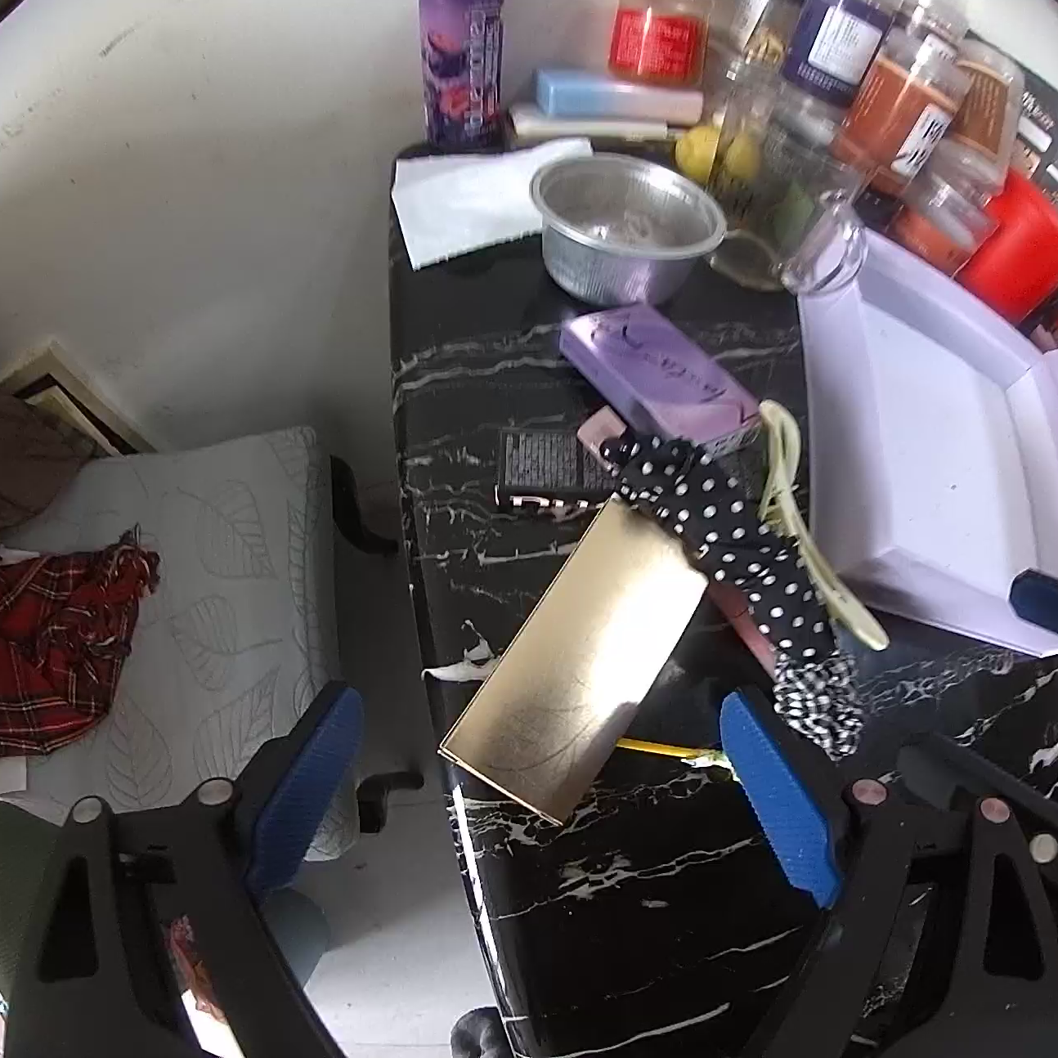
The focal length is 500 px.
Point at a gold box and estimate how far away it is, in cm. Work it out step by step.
Position in the image: (589, 658)
Endpoints: (524, 623), (639, 703)
Size in pixels = √((639 - 524)² + (703 - 623)²) = 140 px
Actual size ≈ 4.4 cm
Distance from the camera = focal length · actual size / size in pixels = 500 · 4.4 / 140 = 15.7 cm
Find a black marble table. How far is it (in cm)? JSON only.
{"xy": [621, 912], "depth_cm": 15.7}
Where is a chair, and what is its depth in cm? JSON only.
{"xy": [212, 568], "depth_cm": 46.1}
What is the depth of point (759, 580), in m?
0.146
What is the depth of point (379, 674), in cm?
88.7
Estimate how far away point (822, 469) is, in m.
0.208
